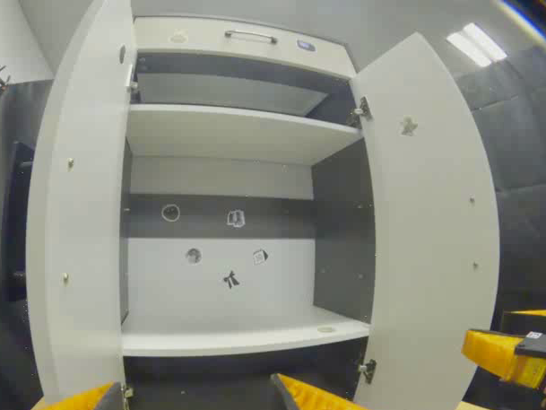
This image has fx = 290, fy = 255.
Question: Estimate the true distance between the open white shoe cabinet seen at x=242, y=129 and the point at x=11, y=310. (Unit: inches)
Answer: 31.8

